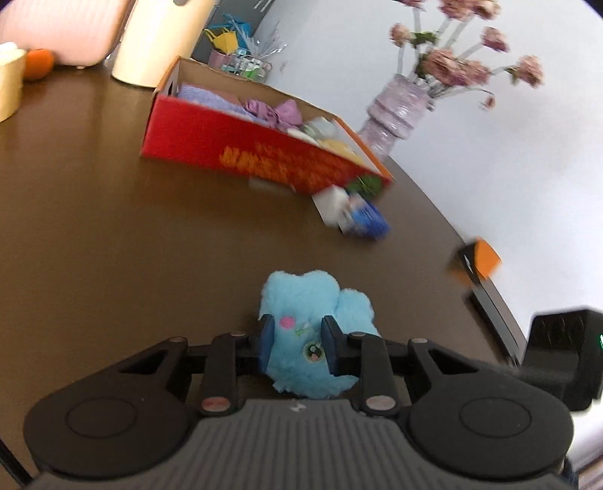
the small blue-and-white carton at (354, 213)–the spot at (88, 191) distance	284 millimetres.
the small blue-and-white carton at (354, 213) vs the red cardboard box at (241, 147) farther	The small blue-and-white carton.
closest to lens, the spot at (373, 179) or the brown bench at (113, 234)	The brown bench at (113, 234).
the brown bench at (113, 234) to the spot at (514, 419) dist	233 millimetres.
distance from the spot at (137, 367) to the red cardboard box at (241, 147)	249 millimetres.
